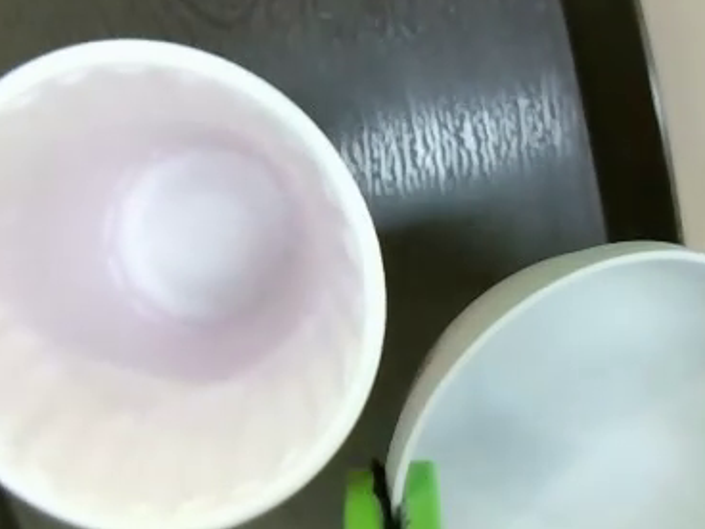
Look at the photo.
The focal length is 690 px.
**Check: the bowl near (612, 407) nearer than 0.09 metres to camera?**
Nope.

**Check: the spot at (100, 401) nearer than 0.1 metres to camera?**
Nope.

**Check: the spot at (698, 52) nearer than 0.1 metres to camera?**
Nope.

